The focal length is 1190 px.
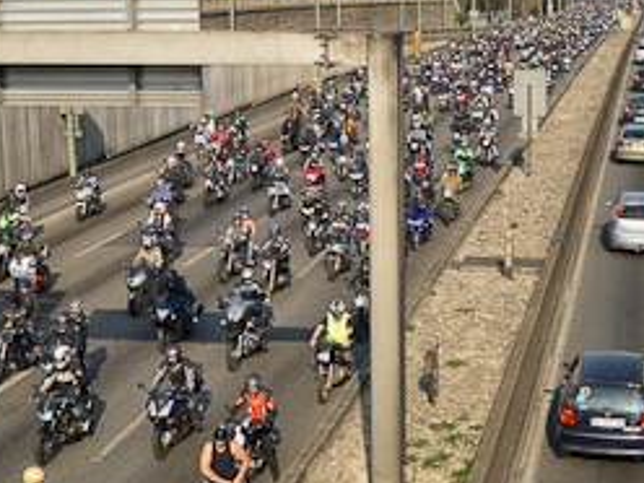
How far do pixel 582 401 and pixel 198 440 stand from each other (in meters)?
5.30

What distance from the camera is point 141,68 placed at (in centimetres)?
1446

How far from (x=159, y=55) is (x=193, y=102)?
788mm

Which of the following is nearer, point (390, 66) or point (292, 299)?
point (390, 66)

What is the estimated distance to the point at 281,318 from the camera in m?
22.6

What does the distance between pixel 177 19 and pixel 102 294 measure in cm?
1231

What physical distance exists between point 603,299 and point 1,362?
11454mm

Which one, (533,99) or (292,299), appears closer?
(292,299)

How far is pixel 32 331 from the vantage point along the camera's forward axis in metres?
20.5

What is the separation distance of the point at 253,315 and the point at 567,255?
30.8ft

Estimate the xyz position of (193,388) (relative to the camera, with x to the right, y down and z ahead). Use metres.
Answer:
(-1.78, 2.02, 16.84)

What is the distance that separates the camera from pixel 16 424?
1763cm

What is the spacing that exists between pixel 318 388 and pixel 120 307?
6936 mm

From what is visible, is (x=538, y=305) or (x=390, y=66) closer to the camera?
(x=390, y=66)

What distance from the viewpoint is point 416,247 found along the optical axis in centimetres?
2754

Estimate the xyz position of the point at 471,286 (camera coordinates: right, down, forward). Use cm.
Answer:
(304, 91, 2426)

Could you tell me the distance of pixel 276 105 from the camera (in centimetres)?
5846

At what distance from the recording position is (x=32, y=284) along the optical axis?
906 inches

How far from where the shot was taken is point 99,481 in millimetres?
15424

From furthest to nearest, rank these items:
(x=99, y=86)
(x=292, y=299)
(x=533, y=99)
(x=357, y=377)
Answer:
1. (x=533, y=99)
2. (x=292, y=299)
3. (x=357, y=377)
4. (x=99, y=86)

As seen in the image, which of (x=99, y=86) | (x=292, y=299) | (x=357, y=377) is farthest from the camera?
(x=292, y=299)

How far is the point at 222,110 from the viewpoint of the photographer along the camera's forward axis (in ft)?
173

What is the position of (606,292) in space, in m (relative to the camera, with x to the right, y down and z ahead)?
(5.76, 1.01, 24.05)
